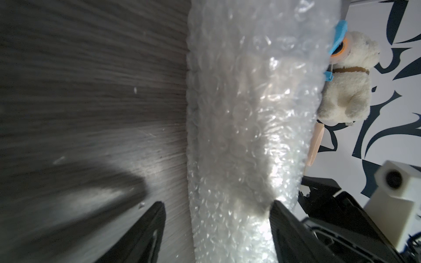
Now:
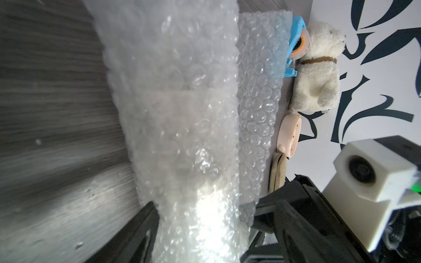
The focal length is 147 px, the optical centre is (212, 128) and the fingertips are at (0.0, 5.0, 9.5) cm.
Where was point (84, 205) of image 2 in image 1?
[153, 165]
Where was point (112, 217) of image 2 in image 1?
[169, 185]
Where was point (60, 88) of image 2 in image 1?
[160, 42]
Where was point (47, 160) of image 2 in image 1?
[137, 111]
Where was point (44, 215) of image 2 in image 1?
[125, 165]
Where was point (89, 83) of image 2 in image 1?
[179, 44]
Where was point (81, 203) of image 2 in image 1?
[151, 163]
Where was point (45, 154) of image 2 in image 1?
[137, 104]
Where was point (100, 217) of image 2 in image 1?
[161, 182]
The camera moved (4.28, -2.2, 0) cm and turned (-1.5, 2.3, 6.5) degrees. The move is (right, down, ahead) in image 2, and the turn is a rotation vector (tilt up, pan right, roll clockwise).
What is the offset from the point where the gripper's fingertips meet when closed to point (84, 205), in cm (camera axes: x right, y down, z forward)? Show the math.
In image 1: (153, 165)
Lens distortion: small
Corrected for the turn = (153, 165) rotated by (1.5, -2.3, -6.5) degrees = (151, 168)
Parallax in x = 151 - 84 = 67 px
Pixels from centre = 151 - 212 = -61 px
Depth = (focal length * move right - pixels from centre * move ahead) / parallax = (147 * 4.28 - (-61) * 0) / 67 = (629.16 - 0) / 67 = 629.16 / 67 = 9.4 cm
Right of the camera ~ -8.2 cm
Down from the camera ~ 4.6 cm
Offset = (right, down, depth) - fingertips = (-8.2, 4.6, 9.4) - (0.0, 5.0, 9.5) = (-8.2, -0.4, -0.1) cm
If I closed now, would that point be between the fingertips? no
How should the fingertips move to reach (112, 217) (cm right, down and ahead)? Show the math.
In image 1: (169, 185)
Lens distortion: small
Corrected for the turn = (169, 185) rotated by (1.5, -2.3, -6.5) degrees = (170, 186)
Parallax in x = 170 - 112 = 58 px
Pixels from centre = 170 - 212 = -42 px
Depth = (focal length * move right - pixels from centre * move ahead) / parallax = (147 * 4.28 - (-42) * 0) / 58 = (629.16 - 0) / 58 = 629.16 / 58 = 10.8 cm
Right of the camera ~ -7.4 cm
Down from the camera ~ 6.2 cm
Offset = (right, down, depth) - fingertips = (-7.4, 6.2, 10.8) - (0.0, 5.0, 9.5) = (-7.4, 1.2, 1.3) cm
If I closed now, would that point be between the fingertips? no
